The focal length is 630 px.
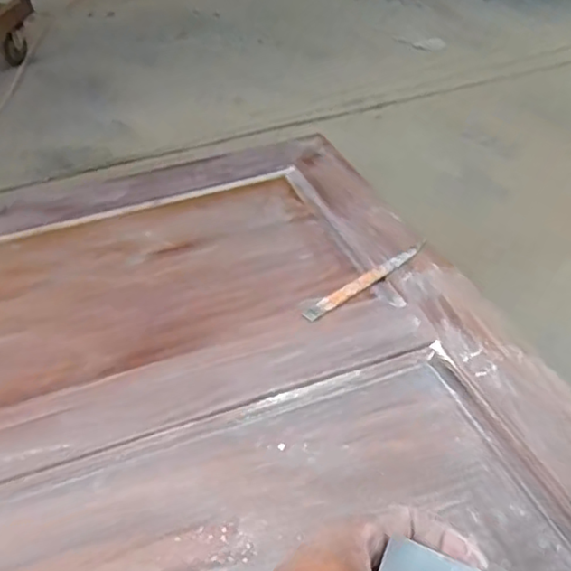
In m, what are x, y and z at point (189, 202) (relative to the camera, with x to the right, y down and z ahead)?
(-0.128, -0.110, 0.840)

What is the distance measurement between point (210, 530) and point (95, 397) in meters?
0.180

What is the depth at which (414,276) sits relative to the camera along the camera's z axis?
2.268 ft

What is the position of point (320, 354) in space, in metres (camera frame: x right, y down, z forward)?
(0.034, 0.067, 0.612)

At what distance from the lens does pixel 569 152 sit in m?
1.618

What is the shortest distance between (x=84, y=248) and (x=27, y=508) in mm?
347

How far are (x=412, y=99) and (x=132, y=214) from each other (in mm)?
1291

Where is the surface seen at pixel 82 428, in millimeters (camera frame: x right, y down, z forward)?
(-179, 126, 557)

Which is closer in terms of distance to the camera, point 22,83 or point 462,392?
point 462,392

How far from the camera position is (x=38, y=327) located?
2.210 ft

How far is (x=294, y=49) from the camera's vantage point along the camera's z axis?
220.7cm

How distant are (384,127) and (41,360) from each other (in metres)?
1.328

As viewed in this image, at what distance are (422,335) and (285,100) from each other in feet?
4.544

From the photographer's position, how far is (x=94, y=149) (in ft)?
5.652

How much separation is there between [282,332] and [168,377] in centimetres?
12.0

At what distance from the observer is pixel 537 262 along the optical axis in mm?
1306

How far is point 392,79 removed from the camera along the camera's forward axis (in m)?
1.959

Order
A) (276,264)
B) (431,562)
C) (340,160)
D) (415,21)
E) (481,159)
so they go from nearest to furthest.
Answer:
(431,562) → (276,264) → (340,160) → (481,159) → (415,21)

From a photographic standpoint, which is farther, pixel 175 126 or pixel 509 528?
pixel 175 126

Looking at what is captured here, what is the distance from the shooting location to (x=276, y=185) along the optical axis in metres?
0.855

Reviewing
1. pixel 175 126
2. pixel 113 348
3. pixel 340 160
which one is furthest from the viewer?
pixel 175 126

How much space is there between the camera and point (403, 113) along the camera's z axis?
1818mm

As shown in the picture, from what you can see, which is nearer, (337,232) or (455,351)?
(455,351)
